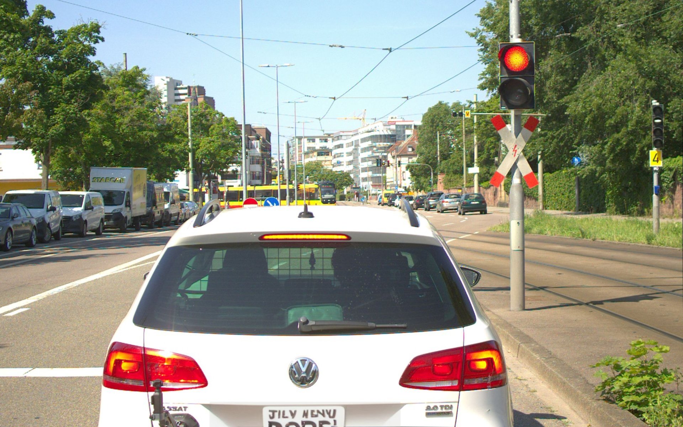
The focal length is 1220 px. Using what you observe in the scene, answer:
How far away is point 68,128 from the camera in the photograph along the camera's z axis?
53632 mm

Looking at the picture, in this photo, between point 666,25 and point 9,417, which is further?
point 666,25

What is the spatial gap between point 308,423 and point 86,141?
200 feet

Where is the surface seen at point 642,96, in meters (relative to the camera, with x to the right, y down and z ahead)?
(12.94, -4.76, 51.93)

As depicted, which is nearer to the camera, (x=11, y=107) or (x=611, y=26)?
(x=11, y=107)

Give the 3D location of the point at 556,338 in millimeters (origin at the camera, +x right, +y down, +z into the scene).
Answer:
(2011, 1188, 11267)

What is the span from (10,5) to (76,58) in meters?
21.0

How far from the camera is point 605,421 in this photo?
304 inches

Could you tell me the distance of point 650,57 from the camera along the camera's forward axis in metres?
51.6

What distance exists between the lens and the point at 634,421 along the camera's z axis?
7366mm

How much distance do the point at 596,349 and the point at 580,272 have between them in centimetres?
1011

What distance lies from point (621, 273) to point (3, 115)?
31873mm

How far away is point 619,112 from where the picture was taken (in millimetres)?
52894

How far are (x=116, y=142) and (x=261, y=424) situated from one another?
226 feet

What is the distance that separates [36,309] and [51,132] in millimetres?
40719

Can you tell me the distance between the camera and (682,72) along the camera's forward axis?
170 feet

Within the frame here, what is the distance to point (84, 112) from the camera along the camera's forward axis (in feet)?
179

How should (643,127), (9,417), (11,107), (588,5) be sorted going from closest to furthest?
(9,417) → (11,107) → (643,127) → (588,5)

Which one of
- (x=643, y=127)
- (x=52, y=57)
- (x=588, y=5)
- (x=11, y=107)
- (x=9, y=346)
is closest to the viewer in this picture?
(x=9, y=346)

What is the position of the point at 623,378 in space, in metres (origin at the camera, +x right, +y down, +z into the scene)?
(1.85, 1.09, 7.94)

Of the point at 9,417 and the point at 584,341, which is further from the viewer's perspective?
the point at 584,341

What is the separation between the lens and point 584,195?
70.2 metres

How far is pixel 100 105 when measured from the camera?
56.3 metres
